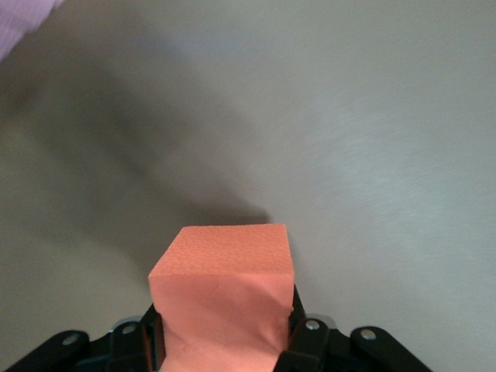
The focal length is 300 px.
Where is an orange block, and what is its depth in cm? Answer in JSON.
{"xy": [222, 279], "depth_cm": 11.8}
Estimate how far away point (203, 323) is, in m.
0.124
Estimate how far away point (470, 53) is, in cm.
17.3
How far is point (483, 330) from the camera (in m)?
0.201
